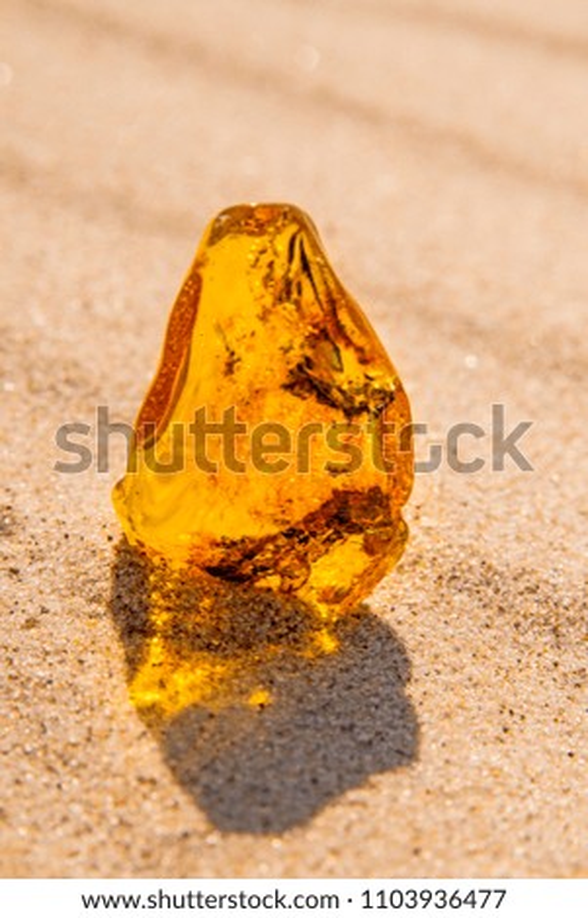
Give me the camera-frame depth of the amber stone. 8 in
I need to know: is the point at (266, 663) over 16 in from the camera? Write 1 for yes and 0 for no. 0
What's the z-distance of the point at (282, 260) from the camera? 8 in
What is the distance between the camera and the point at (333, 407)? 8 in
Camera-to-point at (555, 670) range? 8 in
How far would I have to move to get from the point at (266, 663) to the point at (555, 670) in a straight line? 1 in
